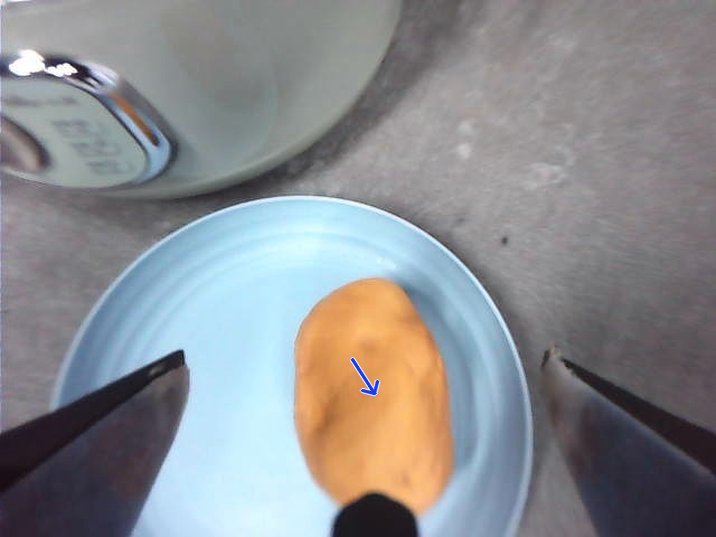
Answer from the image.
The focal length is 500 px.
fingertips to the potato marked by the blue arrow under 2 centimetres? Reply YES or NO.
NO.

